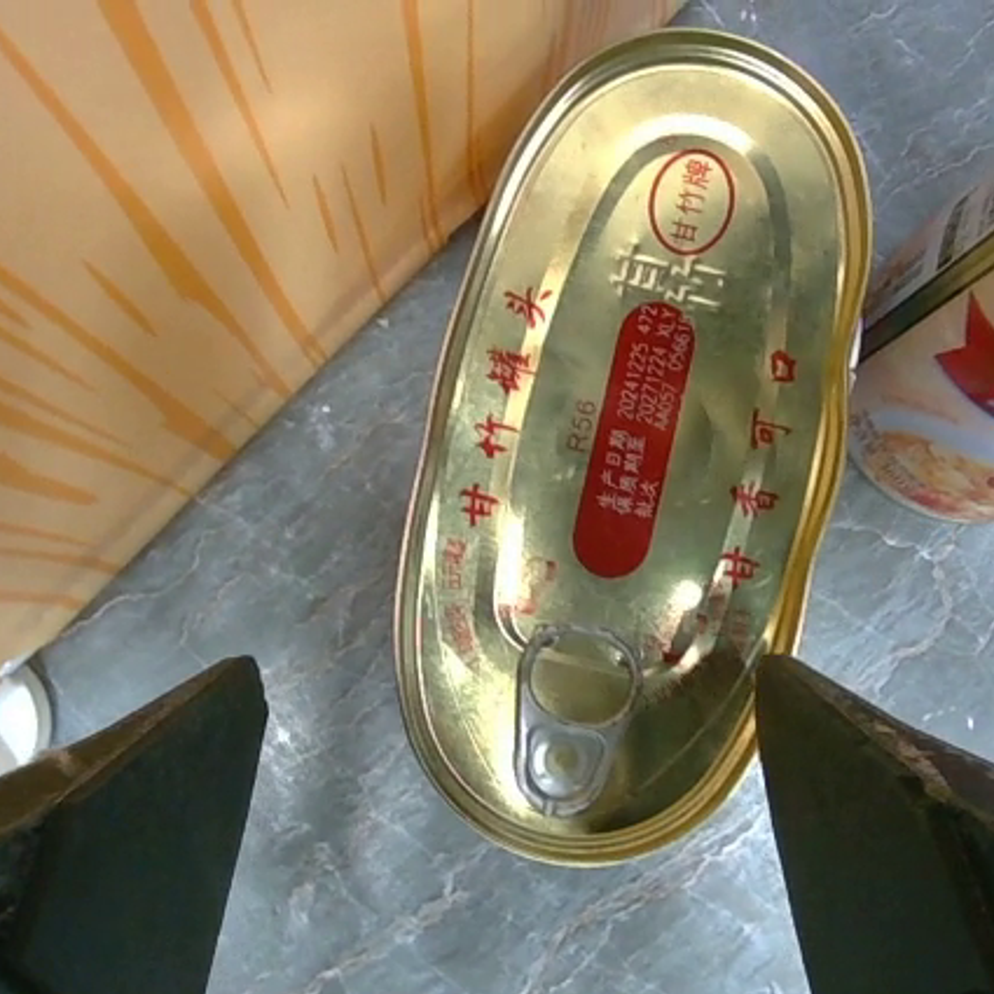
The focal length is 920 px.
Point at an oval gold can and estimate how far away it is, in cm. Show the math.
Pixel: (634, 438)
Endpoints: (431, 405), (836, 490)
Size in pixels = √((836 - 431)² + (490 - 405)²) = 414 px
Physical size ≈ 7.2 cm
Distance = focal length × physical size / size in pixels = 920 × 7.2 / 414 = 16.0 cm
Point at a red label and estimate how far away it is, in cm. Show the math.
Pixel: (613, 515)
Endpoints: (602, 577), (665, 305)
Size in pixels = √((665 - 602)² + (577 - 305)²) = 279 px
Physical size ≈ 5.0 cm
Distance = focal length × physical size / size in pixels = 920 × 5.0 / 279 = 16.5 cm
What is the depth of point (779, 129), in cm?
16.3
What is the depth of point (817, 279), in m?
0.16
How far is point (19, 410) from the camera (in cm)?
11.7
